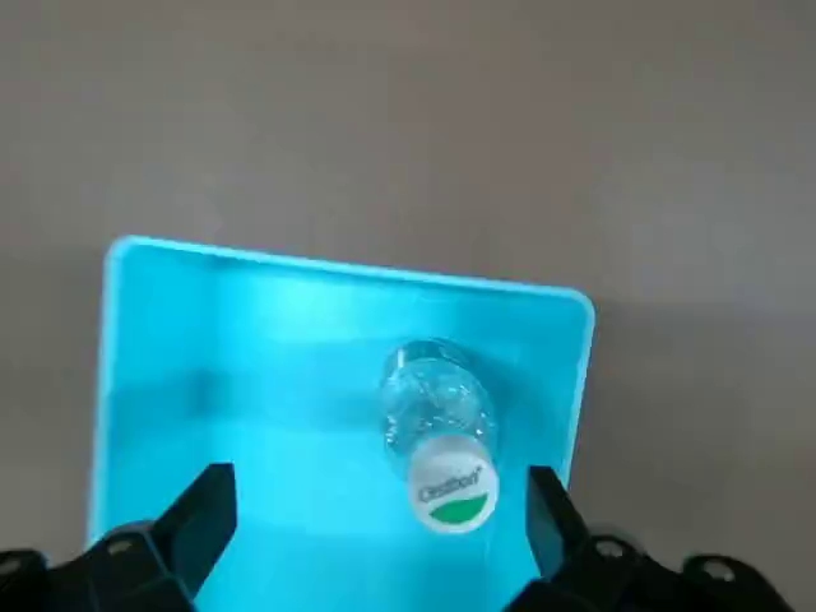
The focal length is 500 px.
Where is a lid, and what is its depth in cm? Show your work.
Position in the image: (451, 478)
Edge pixels: (453, 435), (453, 533)
Apparent size = 533 - 435 = 98 px
Actual size ~ 3.4 cm
Depth = focal length * actual size / apparent size = 500 * 3.4 / 98 = 17.3 cm
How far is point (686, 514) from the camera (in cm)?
35.7
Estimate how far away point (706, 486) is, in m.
0.36
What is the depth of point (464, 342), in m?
0.34
